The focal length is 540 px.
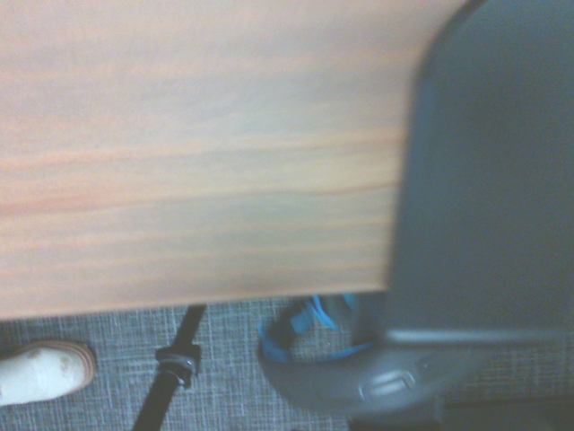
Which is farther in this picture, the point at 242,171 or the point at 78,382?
the point at 78,382

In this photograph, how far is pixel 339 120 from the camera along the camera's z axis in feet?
0.38

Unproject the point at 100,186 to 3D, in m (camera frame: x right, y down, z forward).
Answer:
(-0.041, -0.005, 0.119)

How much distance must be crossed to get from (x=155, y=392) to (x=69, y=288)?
0.42 m

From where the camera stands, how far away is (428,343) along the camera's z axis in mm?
115

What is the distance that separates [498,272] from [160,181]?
7.3 centimetres

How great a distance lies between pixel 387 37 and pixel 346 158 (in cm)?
2.6

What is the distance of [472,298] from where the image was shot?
0.370 ft

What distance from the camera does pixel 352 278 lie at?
4.77 inches

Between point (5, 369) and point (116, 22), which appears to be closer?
point (116, 22)

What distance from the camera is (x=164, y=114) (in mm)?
116

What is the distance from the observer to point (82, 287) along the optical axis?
0.402 ft

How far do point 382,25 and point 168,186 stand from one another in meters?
0.06

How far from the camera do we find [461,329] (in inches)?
4.47

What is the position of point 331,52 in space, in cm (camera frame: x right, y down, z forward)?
(0.9, -3.2, 11.2)

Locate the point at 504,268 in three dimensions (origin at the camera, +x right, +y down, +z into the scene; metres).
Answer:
(0.044, 0.012, 0.112)

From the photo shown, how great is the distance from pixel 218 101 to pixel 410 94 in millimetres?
40

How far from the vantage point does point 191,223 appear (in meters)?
0.12

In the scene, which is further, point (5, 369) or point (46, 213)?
point (5, 369)

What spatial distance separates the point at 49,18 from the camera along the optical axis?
0.11 m

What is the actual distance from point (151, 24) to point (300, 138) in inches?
1.51
